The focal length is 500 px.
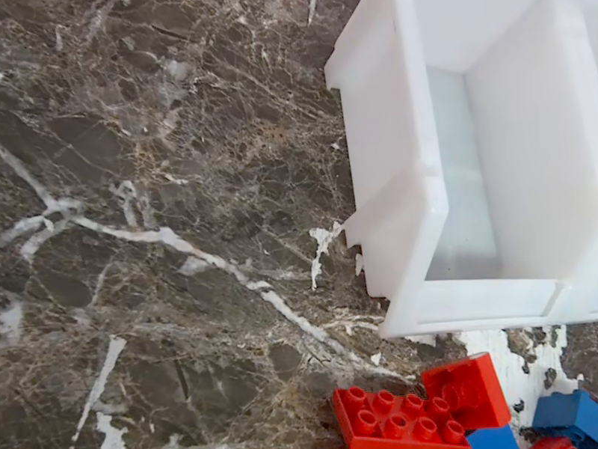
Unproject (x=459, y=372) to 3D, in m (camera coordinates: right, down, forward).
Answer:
(0.082, 0.071, 0.243)

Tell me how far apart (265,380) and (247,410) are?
16 millimetres

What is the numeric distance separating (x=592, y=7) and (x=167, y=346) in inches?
11.81

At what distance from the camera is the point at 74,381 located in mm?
206

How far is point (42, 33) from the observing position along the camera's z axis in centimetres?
25.5

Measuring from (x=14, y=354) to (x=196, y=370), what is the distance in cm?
6.9

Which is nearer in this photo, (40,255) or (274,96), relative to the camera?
(40,255)

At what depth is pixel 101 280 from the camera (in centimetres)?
22.4

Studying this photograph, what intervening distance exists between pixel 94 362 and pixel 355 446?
4.44 inches

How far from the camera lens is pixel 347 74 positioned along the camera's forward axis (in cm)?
29.3

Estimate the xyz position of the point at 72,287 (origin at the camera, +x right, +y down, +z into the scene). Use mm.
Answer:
(-93, 26, 219)

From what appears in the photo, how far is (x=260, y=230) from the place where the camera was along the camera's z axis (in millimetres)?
259

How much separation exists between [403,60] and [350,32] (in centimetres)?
6.8

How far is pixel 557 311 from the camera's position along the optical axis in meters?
0.265

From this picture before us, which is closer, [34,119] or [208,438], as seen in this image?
[208,438]

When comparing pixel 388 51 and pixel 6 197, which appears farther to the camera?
pixel 388 51

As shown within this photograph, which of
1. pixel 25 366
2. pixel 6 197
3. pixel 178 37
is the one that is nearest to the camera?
pixel 25 366

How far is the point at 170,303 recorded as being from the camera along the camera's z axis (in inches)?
9.08

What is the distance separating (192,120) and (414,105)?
0.112 m

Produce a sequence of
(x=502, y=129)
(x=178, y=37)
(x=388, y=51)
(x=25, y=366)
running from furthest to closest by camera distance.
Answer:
1. (x=502, y=129)
2. (x=178, y=37)
3. (x=388, y=51)
4. (x=25, y=366)

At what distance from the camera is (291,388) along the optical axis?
0.772ft

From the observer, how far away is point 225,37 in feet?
0.960

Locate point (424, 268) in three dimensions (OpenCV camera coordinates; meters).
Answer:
(0.056, 0.019, 0.217)
